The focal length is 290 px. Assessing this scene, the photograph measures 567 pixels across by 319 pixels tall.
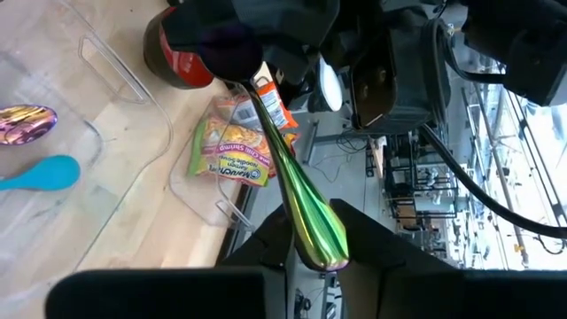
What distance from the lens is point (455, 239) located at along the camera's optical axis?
471.2cm

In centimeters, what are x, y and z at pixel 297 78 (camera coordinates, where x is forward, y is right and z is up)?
(17.4, 0.7, 5.0)

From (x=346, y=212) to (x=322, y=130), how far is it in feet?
11.572

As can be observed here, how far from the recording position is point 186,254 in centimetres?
45.5

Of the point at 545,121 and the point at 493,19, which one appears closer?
the point at 493,19

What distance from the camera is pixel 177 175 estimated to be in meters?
0.453

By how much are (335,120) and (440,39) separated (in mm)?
4007

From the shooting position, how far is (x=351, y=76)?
0.185 meters

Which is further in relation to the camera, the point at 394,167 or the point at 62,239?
the point at 394,167

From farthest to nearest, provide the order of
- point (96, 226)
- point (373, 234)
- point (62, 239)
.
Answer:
point (96, 226) → point (62, 239) → point (373, 234)

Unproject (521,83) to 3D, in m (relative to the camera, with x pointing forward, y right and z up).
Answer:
(0.147, 0.123, 0.040)

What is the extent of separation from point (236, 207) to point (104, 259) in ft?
0.866

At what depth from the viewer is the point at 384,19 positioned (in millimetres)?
148

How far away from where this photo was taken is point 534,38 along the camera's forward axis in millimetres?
136

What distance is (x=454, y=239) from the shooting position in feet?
15.506

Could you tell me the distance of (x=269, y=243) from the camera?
69 millimetres

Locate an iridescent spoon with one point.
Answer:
(283,168)

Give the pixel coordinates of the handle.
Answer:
(315,238)

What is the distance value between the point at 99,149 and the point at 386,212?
5.995 meters
